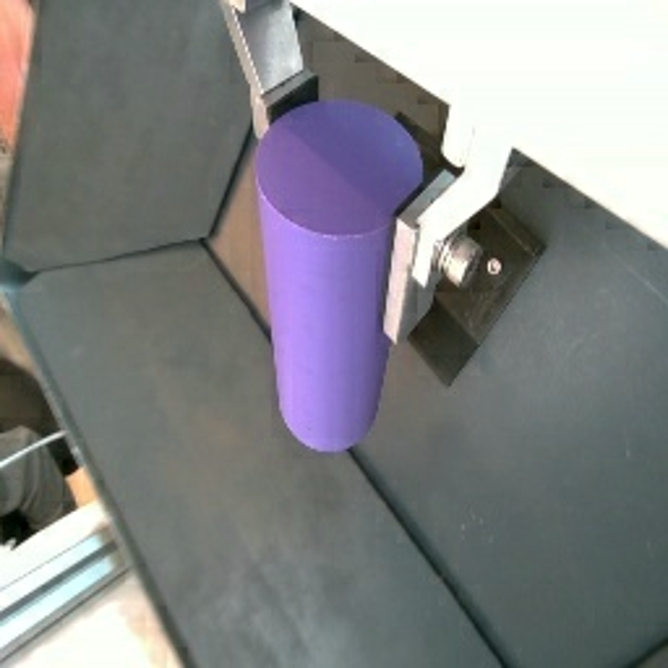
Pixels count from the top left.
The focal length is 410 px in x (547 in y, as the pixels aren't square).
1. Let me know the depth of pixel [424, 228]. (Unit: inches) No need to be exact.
about 4 in
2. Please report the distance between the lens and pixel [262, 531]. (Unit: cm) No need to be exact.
about 39 cm
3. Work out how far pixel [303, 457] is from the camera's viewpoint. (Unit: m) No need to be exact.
about 0.41 m
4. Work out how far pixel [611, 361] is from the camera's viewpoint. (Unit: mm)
about 298 mm
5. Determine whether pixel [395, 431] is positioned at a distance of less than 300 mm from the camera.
no
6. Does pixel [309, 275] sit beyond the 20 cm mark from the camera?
no
